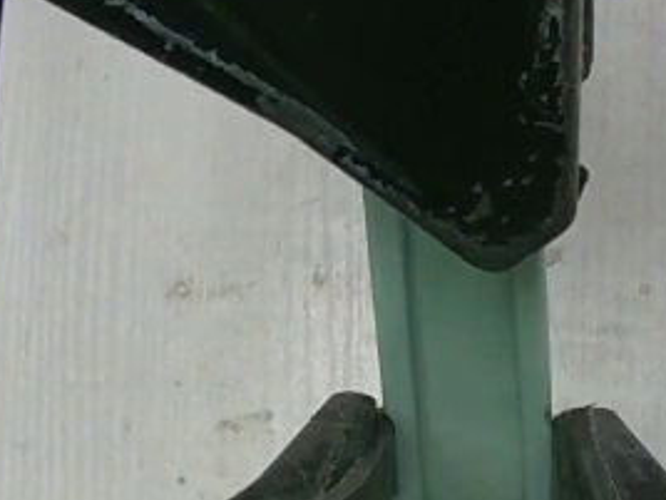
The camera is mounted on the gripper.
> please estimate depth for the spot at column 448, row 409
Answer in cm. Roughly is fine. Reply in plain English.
The spot at column 448, row 409 appears at a camera distance of 14 cm.
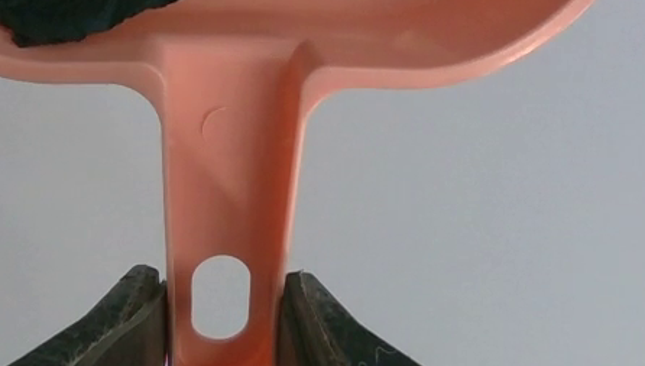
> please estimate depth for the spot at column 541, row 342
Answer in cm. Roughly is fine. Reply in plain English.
The spot at column 541, row 342 appears at a camera distance of 43 cm.
